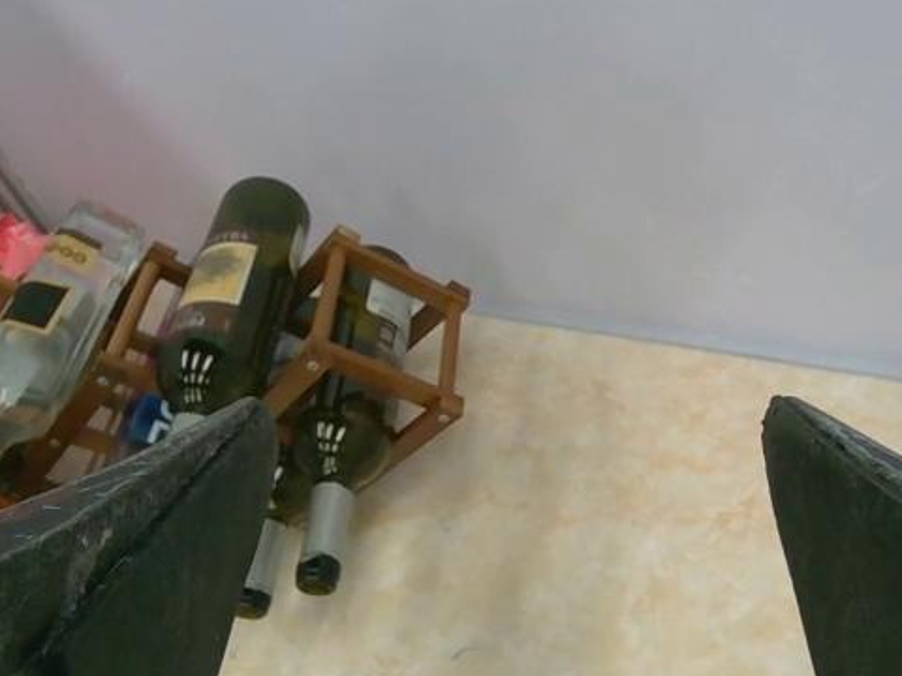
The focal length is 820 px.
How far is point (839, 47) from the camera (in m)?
0.576
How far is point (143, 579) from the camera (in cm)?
9.6
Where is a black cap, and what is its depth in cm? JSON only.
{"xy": [316, 568], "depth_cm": 52.1}
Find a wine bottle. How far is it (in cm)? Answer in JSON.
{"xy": [233, 303], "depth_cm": 56.5}
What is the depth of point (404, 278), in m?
0.651
